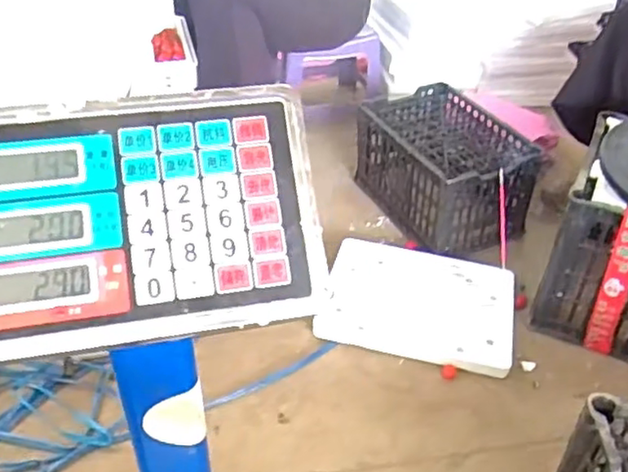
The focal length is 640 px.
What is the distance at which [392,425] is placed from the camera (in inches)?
40.20

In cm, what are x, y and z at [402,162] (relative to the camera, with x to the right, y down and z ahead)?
(18.3, -15.3, 132.8)

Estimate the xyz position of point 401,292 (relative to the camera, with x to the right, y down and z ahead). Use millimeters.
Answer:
(168, 108, 1227)

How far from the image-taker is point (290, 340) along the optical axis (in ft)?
3.754

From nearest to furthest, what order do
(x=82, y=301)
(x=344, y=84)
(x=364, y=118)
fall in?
(x=82, y=301)
(x=364, y=118)
(x=344, y=84)

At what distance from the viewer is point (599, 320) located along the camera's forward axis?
3.522 ft

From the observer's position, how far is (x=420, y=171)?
1.268 meters

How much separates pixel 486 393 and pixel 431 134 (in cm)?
56.1

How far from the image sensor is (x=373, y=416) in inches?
40.51

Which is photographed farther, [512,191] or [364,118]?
[364,118]

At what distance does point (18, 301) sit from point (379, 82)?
1423 millimetres

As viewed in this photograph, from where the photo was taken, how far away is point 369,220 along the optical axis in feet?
4.680

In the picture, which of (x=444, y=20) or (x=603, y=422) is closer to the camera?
(x=603, y=422)

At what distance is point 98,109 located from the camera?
386mm

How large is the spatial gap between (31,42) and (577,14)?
1272 millimetres

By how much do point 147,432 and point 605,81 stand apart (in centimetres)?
114.1

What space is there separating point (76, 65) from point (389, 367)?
71.7cm

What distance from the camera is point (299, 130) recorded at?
40.8cm

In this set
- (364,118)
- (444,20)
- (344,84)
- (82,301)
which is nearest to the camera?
(82,301)

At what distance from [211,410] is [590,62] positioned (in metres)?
0.975

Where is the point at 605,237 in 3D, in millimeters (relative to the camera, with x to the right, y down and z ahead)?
(457, 2, 1005)

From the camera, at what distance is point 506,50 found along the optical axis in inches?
66.05

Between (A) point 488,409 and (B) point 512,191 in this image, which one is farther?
(B) point 512,191
